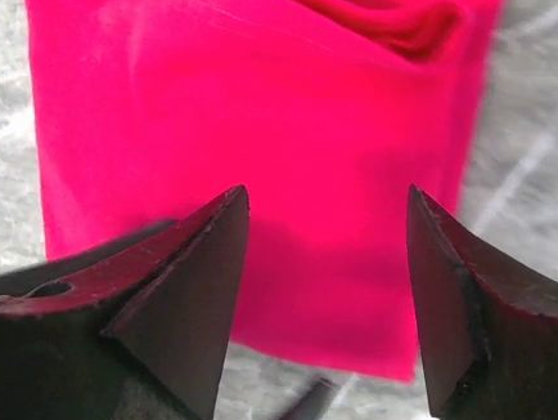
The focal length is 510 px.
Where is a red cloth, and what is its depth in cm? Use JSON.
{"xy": [262, 9], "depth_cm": 19.9}
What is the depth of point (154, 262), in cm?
8.9
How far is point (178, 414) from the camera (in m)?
0.088
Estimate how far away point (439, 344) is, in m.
0.093
